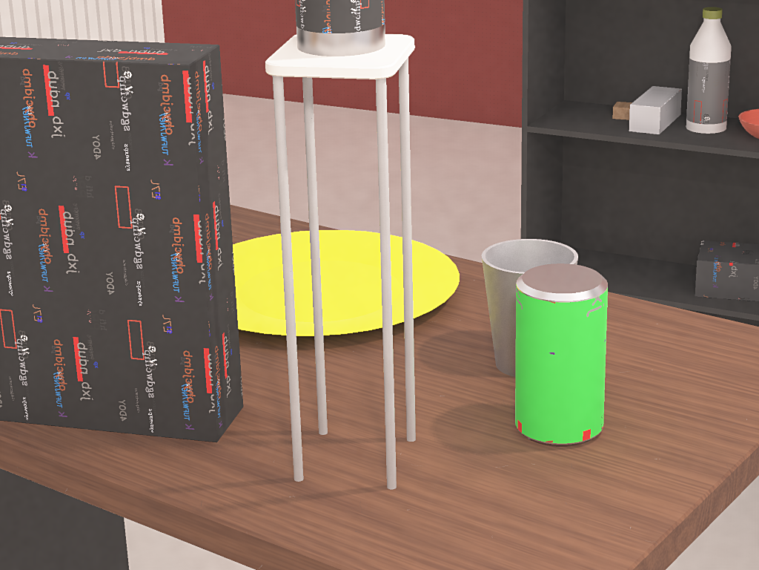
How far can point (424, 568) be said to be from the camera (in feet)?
3.292

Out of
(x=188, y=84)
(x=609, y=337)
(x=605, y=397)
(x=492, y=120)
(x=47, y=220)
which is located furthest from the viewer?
(x=492, y=120)

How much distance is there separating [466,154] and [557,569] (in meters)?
3.289

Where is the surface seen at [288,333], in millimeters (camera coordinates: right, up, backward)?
(-62, -33, -1069)

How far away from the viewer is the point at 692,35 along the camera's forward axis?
2563 millimetres

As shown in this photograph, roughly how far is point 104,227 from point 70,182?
40 millimetres

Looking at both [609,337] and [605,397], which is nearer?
[605,397]

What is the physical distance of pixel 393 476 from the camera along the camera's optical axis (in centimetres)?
109.6

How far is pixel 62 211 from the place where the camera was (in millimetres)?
1128

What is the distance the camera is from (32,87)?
109.6cm

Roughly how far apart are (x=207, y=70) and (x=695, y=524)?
46.2cm

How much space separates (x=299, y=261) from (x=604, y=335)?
1.449 feet

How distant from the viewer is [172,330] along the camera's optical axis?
44.98 inches

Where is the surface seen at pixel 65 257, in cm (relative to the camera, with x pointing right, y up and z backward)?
(-22.9, 2.0, -114.2)

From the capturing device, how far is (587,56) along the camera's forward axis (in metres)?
2.659

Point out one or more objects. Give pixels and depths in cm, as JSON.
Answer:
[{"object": "plate", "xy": [339, 282], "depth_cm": 144.8}]

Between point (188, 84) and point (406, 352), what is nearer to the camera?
point (188, 84)

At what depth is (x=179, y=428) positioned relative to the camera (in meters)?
1.173
